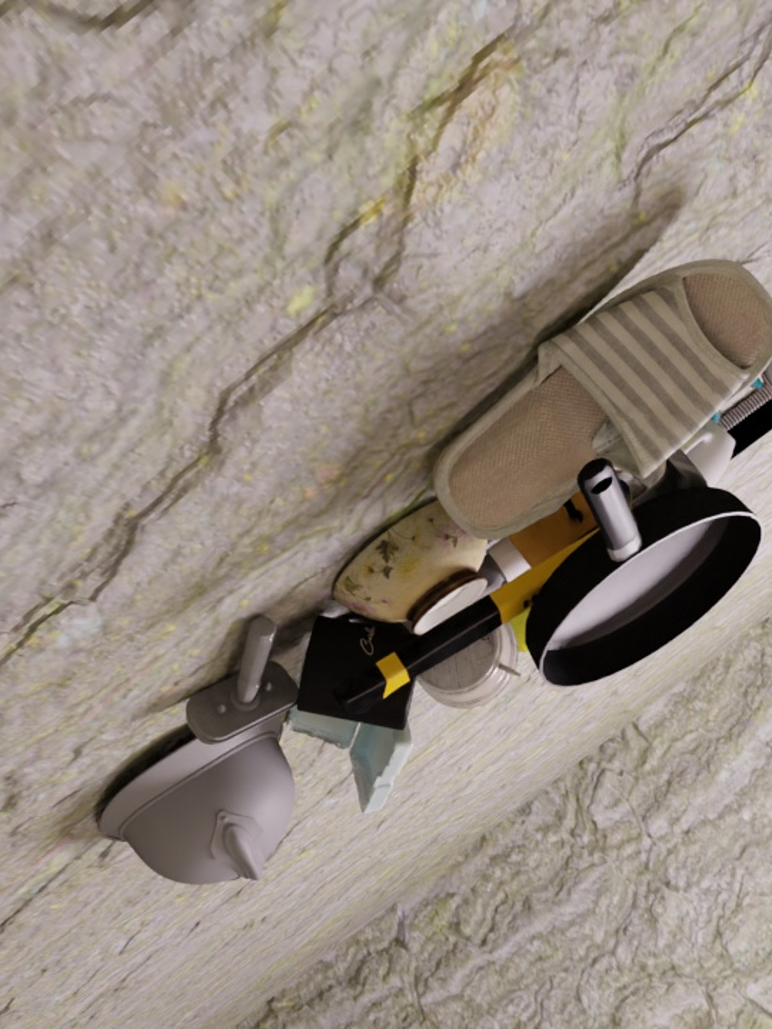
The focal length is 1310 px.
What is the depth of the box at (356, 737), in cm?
118.3
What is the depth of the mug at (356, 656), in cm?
107.6
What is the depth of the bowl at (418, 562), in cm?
105.7
